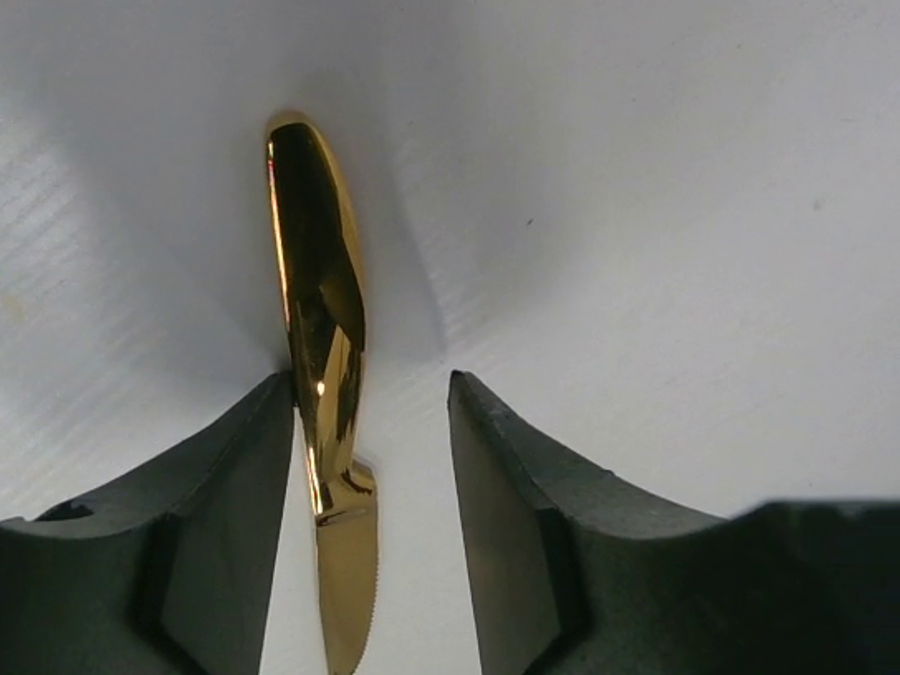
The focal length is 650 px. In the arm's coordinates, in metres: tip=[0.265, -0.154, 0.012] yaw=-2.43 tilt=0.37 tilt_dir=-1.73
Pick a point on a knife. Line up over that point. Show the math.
Knife: pixel (316, 247)
Going straight down, the gripper lands at: (367, 382)
Offset right in the image ≈ -0.010 m
Offset up in the image ≈ 0.039 m
Image right, in the arm's axes = (cos(yaw), sin(yaw)) = (cos(-2.43), sin(-2.43)) = (-0.757, -0.653)
Image up, in the arm's axes = (-sin(yaw), cos(yaw)) = (0.653, -0.757)
Move = offset right × image right + offset up × image up = -0.010 × (-0.757, -0.653) + 0.039 × (0.653, -0.757) = (0.033, -0.023) m
New position = tip + move = (0.265, -0.154) + (0.033, -0.023) = (0.298, -0.177) m
Distance to move = √(0.033² + (-0.023)²) = 0.040 m
Lined up before the move (within 0.02 m)? 0.040 ≥ 0.02, so no
